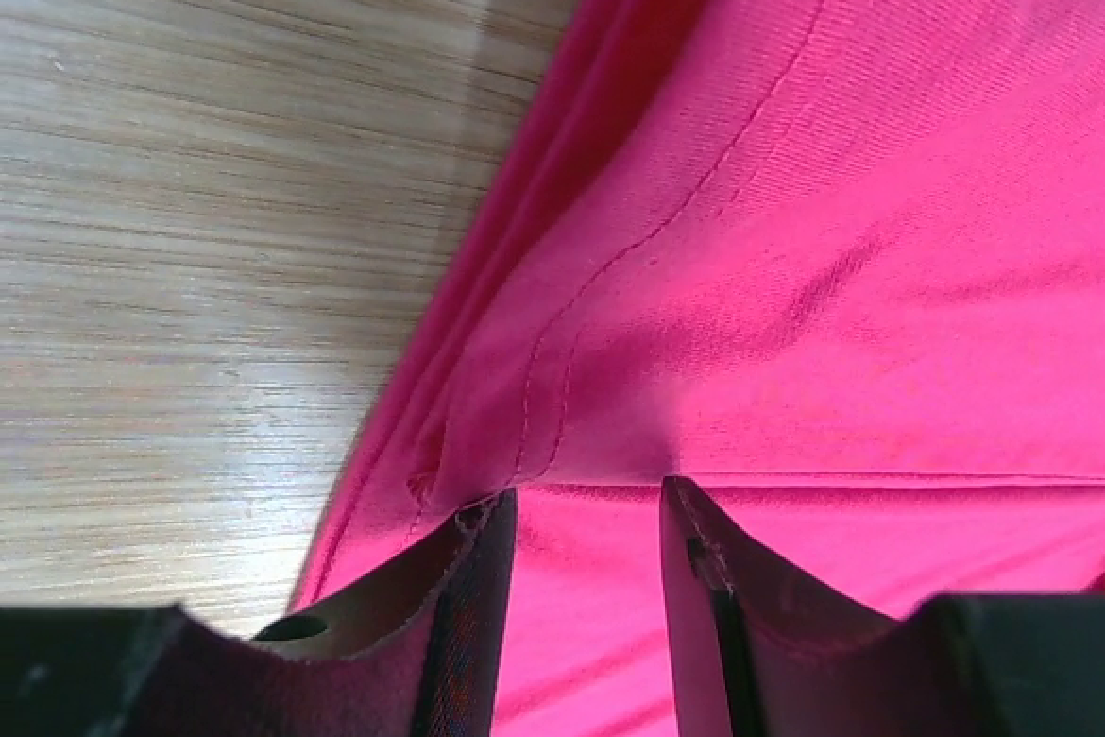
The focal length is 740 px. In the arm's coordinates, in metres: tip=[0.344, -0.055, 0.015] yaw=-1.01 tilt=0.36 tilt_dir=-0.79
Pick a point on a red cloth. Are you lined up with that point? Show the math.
Red cloth: at (837, 244)
Spot straight below the gripper: (588, 480)
Error right in the picture ≈ 0.046 m
Error up in the picture ≈ 0.045 m
Picture right, in the arm's axes = (cos(yaw), sin(yaw)) = (cos(-1.01), sin(-1.01)) = (0.532, -0.847)
Picture up, in the arm's axes = (-sin(yaw), cos(yaw)) = (0.847, 0.532)
Move = error right · picture right + error up · picture up = 0.046 · (0.532, -0.847) + 0.045 · (0.847, 0.532) = (0.063, -0.015) m
New position = tip + move = (0.344, -0.055) + (0.063, -0.015) = (0.407, -0.070) m
Length of the move = √(0.063² + (-0.015)²) = 0.065 m
Lined up (within 0.02 m)? 0.065 ≥ 0.02, so no
